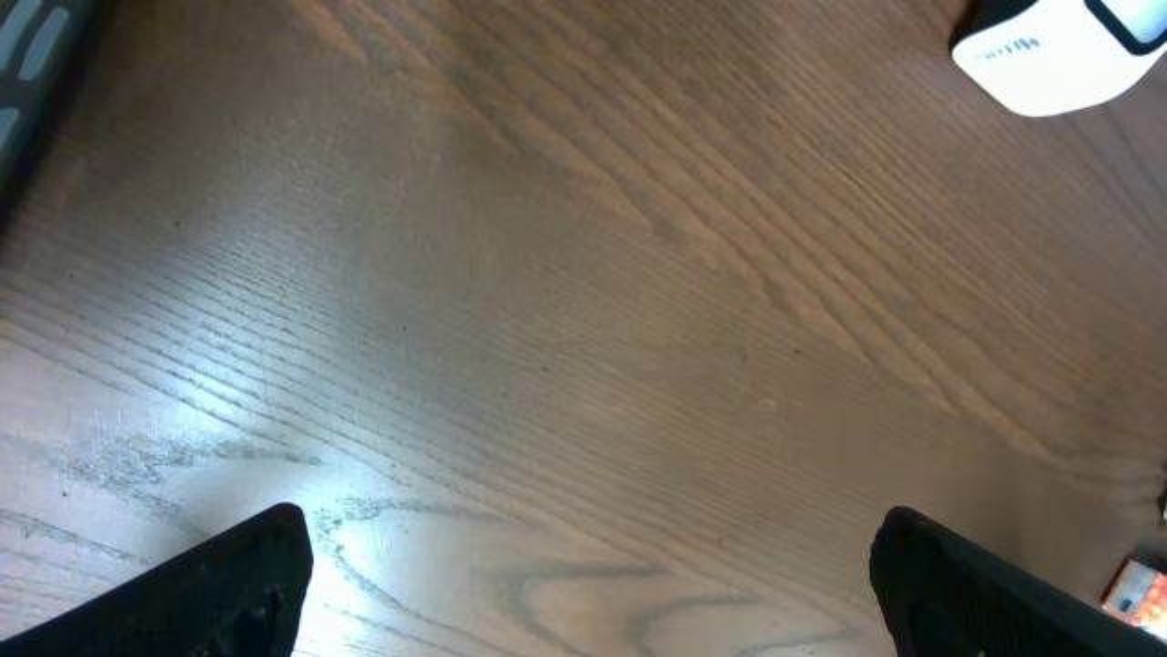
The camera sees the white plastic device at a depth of 32.6 centimeters.
